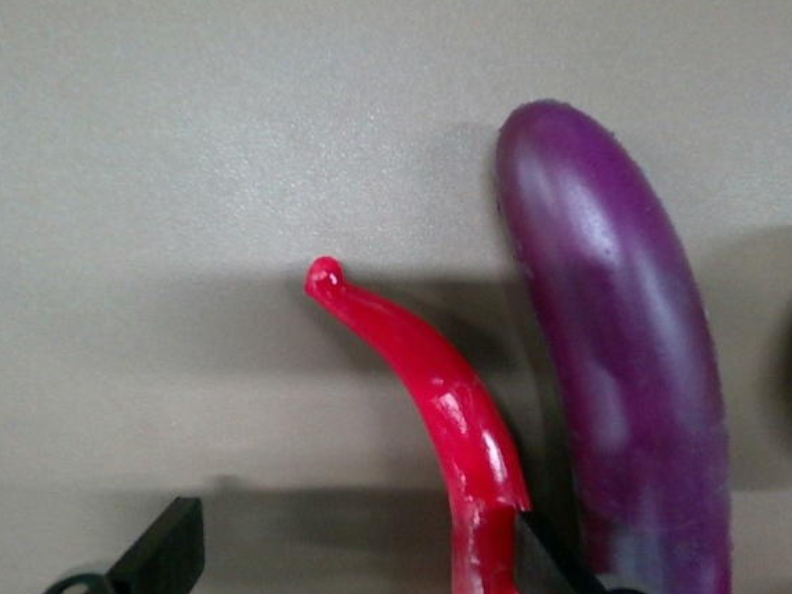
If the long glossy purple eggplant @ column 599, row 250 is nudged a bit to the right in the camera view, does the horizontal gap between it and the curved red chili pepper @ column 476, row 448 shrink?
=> No
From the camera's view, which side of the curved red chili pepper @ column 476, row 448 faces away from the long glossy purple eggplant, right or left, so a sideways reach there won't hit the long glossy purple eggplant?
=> Left
